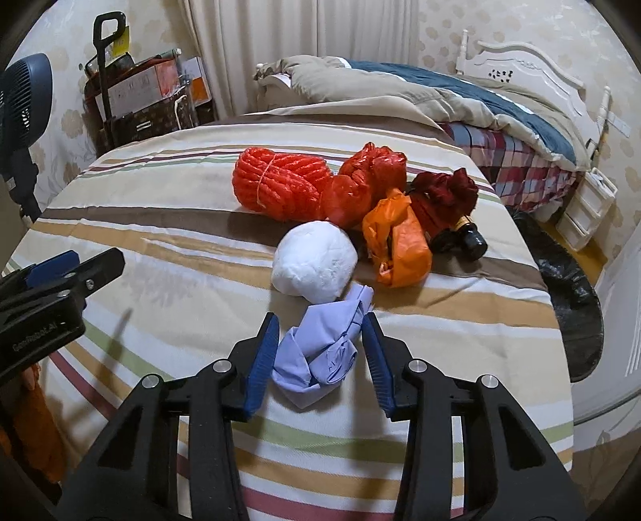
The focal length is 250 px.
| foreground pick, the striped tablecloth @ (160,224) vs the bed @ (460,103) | The striped tablecloth |
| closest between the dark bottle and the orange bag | The orange bag |
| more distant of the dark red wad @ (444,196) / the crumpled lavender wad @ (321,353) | The dark red wad |
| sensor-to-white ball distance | 13 centimetres |
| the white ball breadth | 5 centimetres |
